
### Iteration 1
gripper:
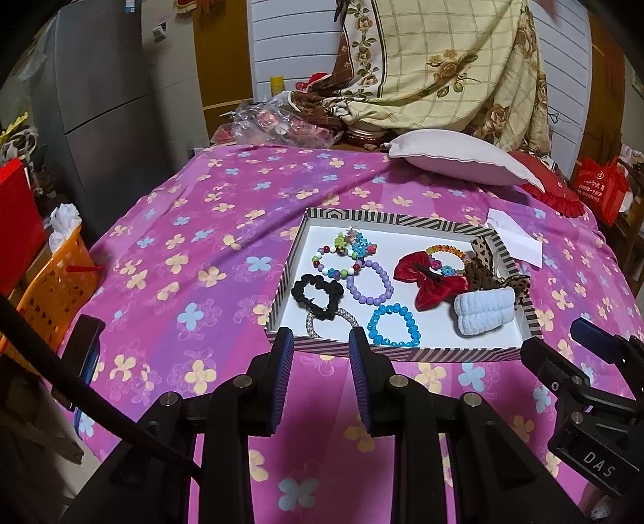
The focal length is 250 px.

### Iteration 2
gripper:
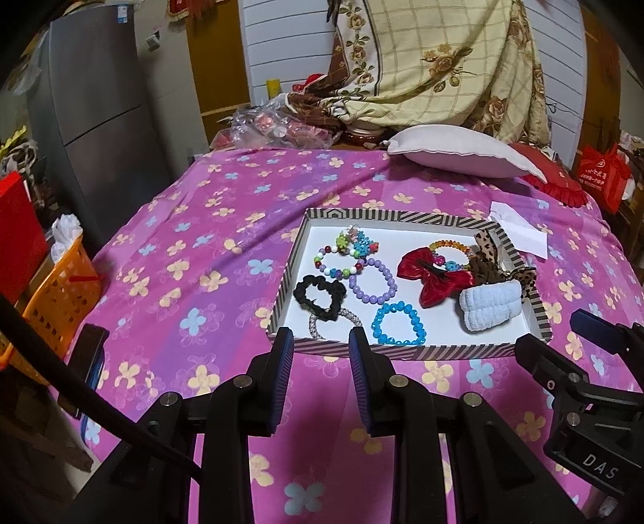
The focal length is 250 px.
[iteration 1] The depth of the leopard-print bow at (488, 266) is 312 millimetres.
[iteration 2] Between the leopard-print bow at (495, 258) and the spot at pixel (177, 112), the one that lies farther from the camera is the spot at pixel (177, 112).
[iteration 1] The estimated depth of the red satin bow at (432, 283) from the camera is 295 millimetres.
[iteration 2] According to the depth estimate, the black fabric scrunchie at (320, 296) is 307 millimetres from the camera.
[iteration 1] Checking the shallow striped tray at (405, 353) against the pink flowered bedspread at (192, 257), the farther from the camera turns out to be the pink flowered bedspread.
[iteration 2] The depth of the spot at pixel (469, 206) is 446 millimetres.
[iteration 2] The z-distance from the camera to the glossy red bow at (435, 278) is 288 millimetres.
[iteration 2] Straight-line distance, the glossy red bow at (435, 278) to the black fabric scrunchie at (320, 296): 147 millimetres.
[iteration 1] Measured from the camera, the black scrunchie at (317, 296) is 311 millimetres away.
